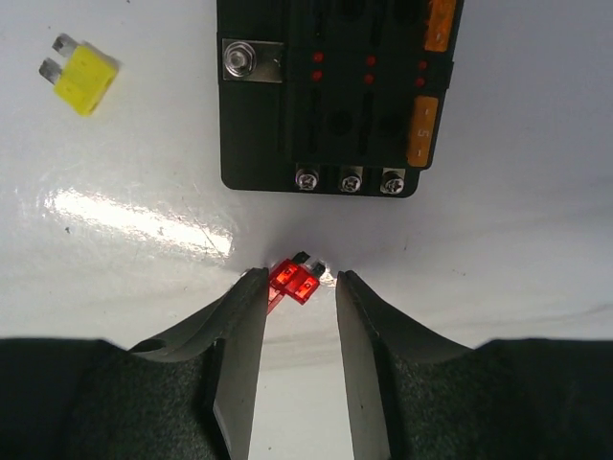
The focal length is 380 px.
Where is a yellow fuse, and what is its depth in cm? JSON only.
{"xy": [88, 74], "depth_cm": 11.8}
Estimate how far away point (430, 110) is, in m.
0.10
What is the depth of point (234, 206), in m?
0.14
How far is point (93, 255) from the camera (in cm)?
14.8
